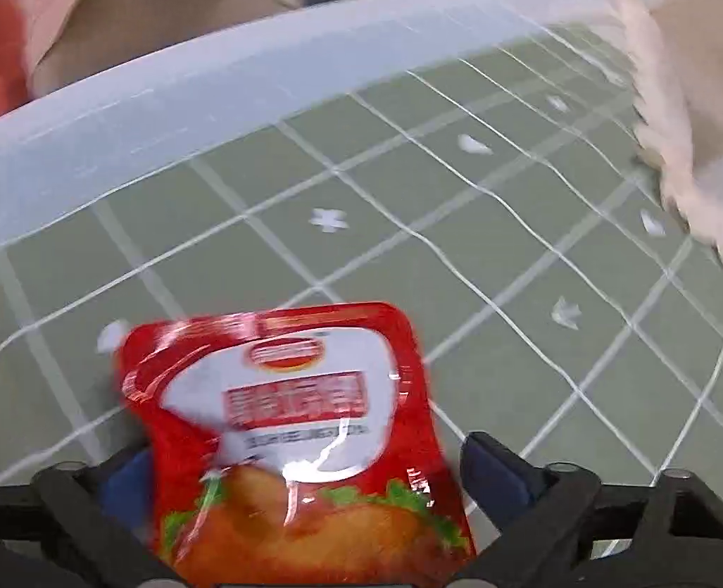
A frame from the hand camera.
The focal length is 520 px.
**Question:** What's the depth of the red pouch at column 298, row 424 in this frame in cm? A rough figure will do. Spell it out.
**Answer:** Thirteen centimetres

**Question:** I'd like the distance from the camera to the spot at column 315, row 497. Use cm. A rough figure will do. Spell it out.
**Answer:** Twelve centimetres

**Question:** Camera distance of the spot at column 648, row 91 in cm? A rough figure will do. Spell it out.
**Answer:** Thirty-six centimetres

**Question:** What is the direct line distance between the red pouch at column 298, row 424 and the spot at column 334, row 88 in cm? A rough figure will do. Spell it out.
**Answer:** Twenty-two centimetres

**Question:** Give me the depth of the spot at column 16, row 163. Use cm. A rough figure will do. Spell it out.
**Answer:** Twenty-two centimetres

